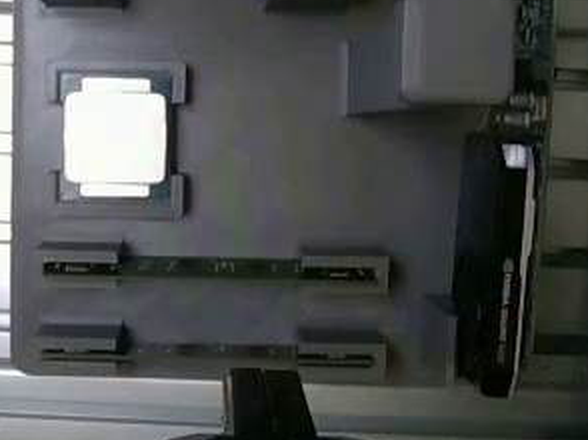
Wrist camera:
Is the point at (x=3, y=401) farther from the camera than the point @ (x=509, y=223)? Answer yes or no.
yes
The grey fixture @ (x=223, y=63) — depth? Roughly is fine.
33 cm
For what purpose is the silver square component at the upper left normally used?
Executing computer instructions
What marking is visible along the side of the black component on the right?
White lettering reading NVIDIA
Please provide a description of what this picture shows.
The picture shows a grey board viewed from above, with a silver processor in a holder, long slots below it, one of which holds a green circuit strip, and a black component along the right side.
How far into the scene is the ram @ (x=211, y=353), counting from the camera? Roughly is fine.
35 cm
